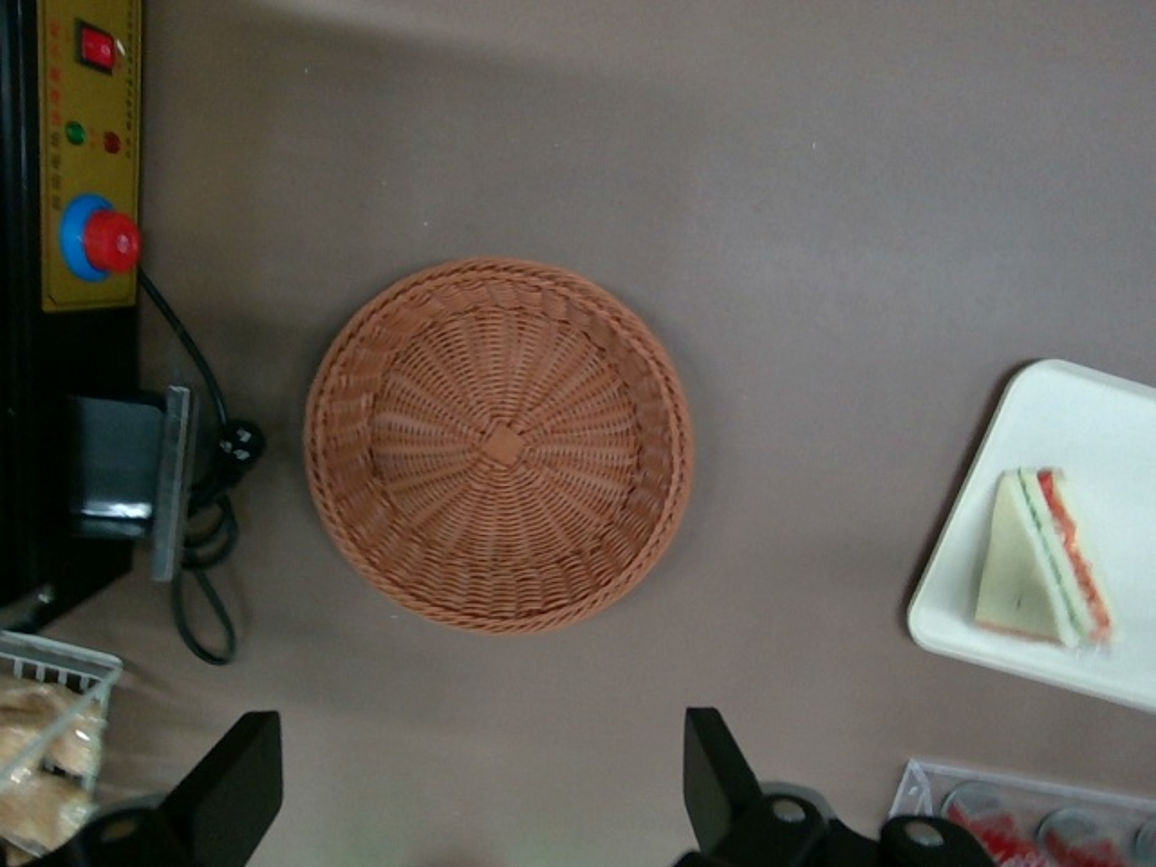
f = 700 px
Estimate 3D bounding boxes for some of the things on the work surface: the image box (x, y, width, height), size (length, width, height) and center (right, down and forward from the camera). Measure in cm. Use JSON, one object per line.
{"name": "brown wicker basket", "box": [305, 258, 387, 376], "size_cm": [27.9, 27.9, 5.4], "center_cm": [-5.9, 1.1, 54.8]}

